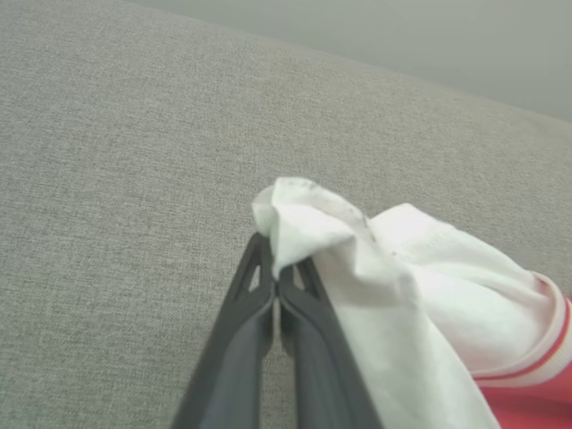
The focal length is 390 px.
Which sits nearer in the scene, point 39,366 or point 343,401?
point 343,401

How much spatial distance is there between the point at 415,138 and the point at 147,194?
8.36 inches

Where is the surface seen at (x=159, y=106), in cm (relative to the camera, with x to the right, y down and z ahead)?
(-8.2, -7.0, 24.1)

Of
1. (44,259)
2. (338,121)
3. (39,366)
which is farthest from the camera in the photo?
(338,121)

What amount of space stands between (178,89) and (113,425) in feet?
0.683

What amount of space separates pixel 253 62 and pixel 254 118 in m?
0.089

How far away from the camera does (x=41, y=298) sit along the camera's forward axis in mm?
146

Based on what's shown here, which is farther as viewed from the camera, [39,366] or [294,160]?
[294,160]

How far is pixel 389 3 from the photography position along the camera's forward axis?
58.3 cm

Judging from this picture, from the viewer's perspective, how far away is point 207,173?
215 mm

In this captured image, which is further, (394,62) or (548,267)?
(394,62)

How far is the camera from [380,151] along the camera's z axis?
0.281 m

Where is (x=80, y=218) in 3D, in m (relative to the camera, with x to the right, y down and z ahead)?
(-0.096, 0.002, 0.173)

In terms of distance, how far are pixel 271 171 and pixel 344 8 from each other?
466mm

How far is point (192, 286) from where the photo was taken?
6.68 inches

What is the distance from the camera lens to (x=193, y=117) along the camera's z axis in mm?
244

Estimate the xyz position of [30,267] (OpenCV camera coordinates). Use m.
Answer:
(-0.107, 0.022, 0.152)

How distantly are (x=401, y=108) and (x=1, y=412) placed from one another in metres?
0.336

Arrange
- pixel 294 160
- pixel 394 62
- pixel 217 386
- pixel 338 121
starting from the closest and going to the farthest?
pixel 217 386
pixel 294 160
pixel 338 121
pixel 394 62

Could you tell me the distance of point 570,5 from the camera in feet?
1.933

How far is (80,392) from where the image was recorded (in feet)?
0.436

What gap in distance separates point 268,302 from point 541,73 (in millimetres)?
782

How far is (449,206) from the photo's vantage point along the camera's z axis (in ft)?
0.857
